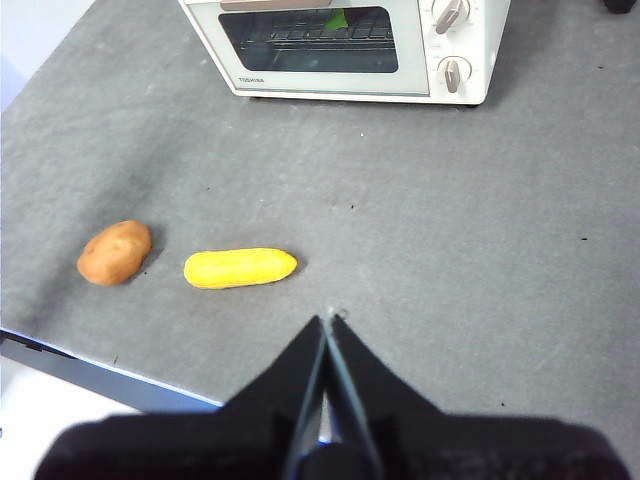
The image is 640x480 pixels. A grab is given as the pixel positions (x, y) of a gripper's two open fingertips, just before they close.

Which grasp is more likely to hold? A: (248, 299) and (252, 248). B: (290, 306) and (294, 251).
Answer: A

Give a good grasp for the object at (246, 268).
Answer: [[242, 301], [250, 247]]

